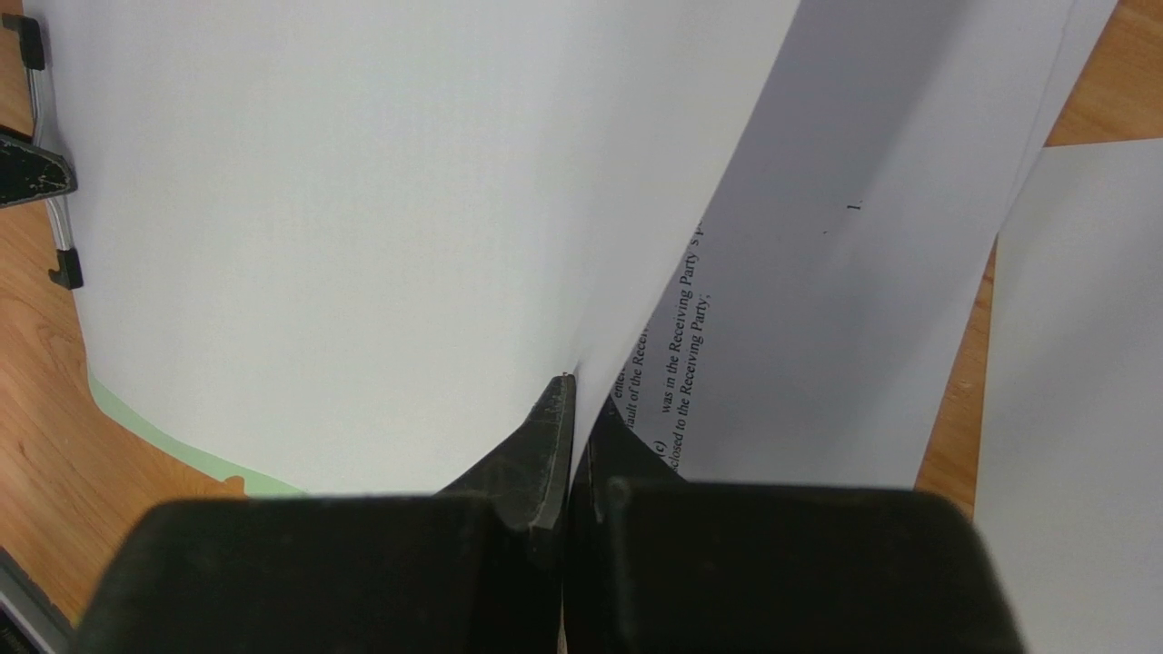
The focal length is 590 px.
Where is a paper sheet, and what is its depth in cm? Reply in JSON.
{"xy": [781, 382], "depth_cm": 13.4}
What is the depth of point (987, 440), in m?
0.12
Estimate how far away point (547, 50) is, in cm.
13.9
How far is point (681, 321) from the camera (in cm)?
13.9
